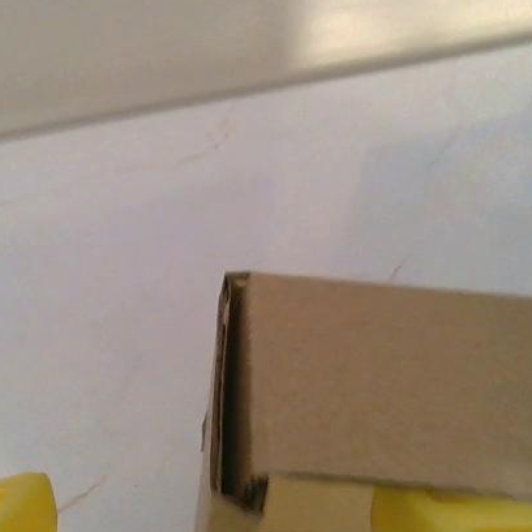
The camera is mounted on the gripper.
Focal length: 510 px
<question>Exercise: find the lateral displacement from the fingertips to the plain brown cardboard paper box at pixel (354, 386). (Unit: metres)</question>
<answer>right: 0.025 metres</answer>
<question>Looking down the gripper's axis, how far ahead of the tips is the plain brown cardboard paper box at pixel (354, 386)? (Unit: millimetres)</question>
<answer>7 millimetres</answer>
